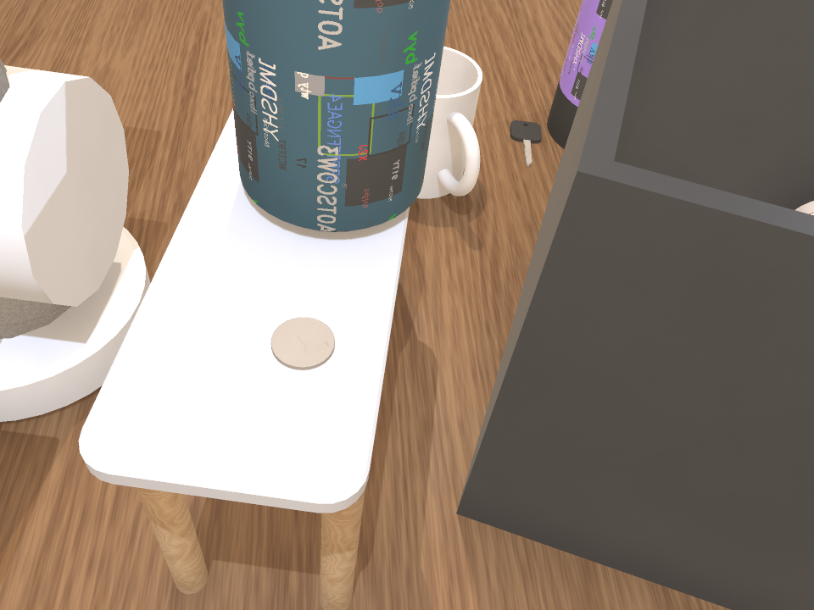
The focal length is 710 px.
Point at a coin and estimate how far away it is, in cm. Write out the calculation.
Pixel: (303, 343)
Opposite edges: (271, 343), (334, 343)
Apparent size = 334 − 271 = 63 px
Real size ≈ 2.0 cm
Depth = focal length × real size ÷ apparent size = 710 × 2.0 ÷ 63 = 22.5 cm
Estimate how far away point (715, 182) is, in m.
0.507
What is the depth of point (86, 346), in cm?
36.3
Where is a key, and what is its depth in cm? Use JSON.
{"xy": [526, 135], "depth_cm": 57.8}
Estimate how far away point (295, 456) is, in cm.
20.4
